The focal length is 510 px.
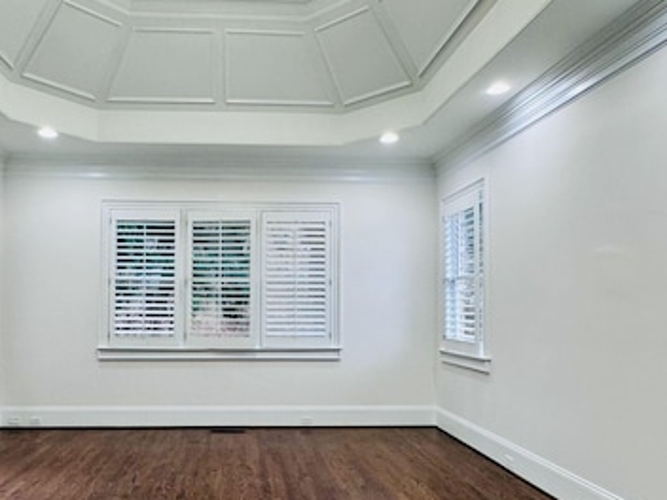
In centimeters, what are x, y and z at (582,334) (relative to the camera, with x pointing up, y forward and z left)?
(-57, 355, -157)

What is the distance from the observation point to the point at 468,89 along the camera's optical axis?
410cm

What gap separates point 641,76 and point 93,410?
5243 mm

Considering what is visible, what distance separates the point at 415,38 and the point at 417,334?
9.66 feet

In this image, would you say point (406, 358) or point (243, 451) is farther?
point (406, 358)

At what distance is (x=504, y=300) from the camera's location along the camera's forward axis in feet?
14.7

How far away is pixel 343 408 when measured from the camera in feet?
17.8

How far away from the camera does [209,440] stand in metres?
4.65

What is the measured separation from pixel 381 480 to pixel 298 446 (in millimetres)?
1088

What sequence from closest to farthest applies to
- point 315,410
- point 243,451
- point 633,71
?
point 633,71 → point 243,451 → point 315,410

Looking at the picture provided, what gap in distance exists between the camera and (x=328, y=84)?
4.89 metres

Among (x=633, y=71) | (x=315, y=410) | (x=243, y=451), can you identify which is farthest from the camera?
(x=315, y=410)

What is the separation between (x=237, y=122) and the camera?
4.97 meters

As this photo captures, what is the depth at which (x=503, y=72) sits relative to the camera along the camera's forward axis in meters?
3.86

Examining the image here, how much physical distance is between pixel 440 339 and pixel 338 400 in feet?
4.18

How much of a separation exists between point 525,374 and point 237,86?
3498mm

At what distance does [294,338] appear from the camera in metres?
5.42

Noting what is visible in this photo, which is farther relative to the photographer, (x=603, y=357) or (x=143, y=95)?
(x=143, y=95)

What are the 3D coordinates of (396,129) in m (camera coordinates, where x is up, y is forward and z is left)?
(1.07, 4.90, -0.52)

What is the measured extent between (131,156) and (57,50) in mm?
1267

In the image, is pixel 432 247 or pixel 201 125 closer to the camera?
pixel 201 125

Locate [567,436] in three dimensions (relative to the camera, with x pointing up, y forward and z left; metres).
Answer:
(-1.27, 3.58, -1.53)

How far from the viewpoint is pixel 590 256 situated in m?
3.56
